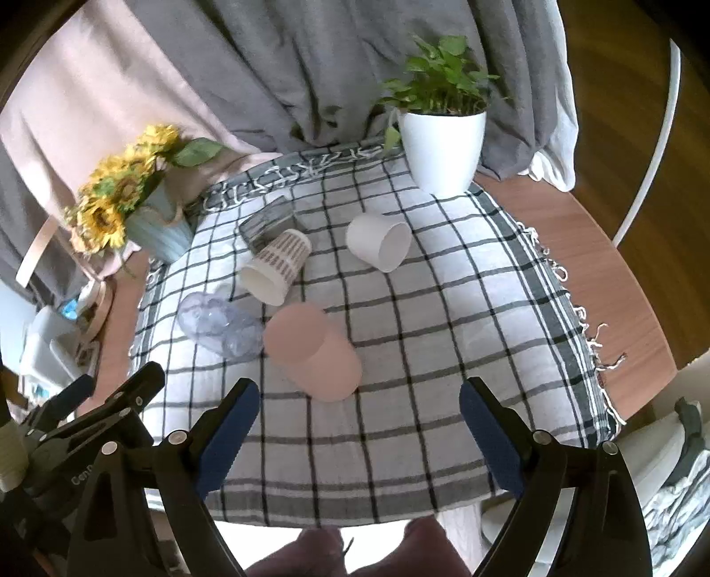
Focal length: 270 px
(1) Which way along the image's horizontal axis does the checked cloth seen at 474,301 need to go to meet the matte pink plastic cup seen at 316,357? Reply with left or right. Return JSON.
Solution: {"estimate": "left"}
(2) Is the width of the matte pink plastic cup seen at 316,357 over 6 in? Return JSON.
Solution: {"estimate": false}
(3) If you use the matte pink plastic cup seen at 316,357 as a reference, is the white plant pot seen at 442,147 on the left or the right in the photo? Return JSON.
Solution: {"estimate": "right"}
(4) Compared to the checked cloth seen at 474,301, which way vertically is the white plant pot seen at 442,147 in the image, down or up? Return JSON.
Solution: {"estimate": "up"}
